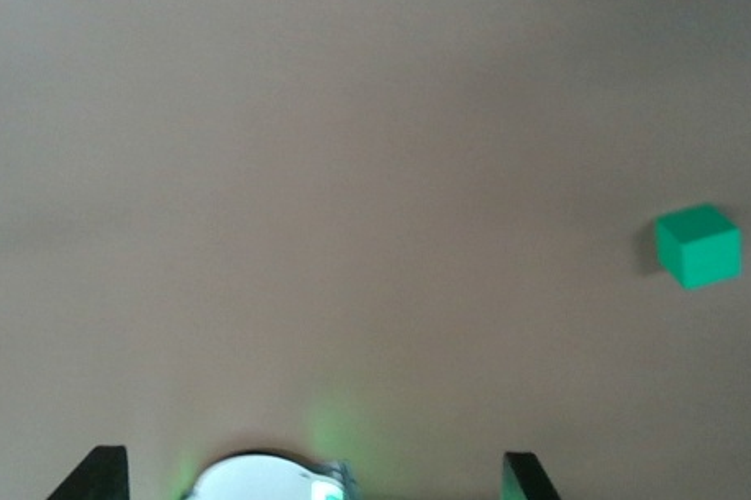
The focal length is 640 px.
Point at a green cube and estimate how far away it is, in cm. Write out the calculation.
Position in the image: (699, 243)
Endpoints: (689, 209), (709, 282)
Apparent size = √((709 - 689)² + (282 - 209)²) = 76 px
Actual size ≈ 6.6 cm
Distance = focal length × actual size / apparent size = 640 × 6.6 / 76 = 55.6 cm
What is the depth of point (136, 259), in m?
0.567
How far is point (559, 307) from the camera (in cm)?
61.8
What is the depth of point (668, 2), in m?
0.477
